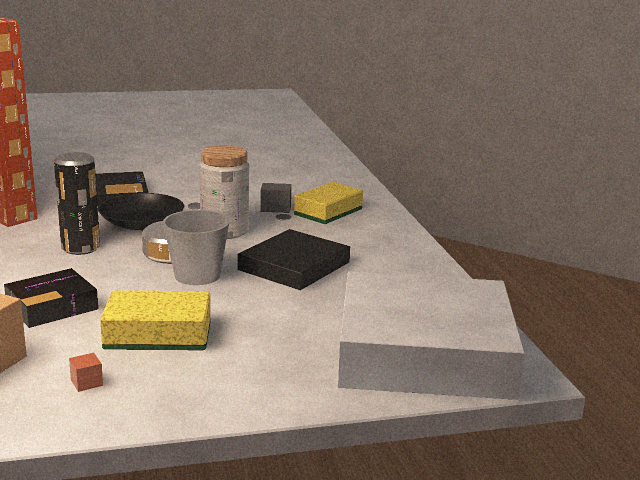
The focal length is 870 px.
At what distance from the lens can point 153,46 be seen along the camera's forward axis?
3970 mm

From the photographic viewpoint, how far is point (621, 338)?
108.44 inches

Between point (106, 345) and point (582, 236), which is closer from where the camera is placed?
point (106, 345)

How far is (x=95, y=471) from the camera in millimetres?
798

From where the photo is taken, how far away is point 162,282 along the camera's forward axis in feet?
3.694

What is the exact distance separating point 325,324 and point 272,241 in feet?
0.689

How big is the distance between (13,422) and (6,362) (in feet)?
0.341

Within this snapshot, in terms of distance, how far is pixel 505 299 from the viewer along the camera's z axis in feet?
3.223

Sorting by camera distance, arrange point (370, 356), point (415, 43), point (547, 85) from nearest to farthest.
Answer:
point (370, 356) → point (547, 85) → point (415, 43)

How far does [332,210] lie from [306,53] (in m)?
2.345

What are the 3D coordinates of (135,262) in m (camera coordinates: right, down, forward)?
(-0.251, 0.031, 1.183)

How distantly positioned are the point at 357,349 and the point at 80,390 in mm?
283

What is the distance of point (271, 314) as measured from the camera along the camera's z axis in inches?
41.39

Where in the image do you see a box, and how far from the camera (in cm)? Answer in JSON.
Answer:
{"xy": [429, 336], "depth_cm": 89.5}

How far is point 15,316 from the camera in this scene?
91.1cm

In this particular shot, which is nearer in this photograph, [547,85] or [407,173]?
[547,85]

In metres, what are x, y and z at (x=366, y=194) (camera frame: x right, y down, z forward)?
(0.079, -0.078, 1.479)

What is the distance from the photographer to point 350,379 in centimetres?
89.5
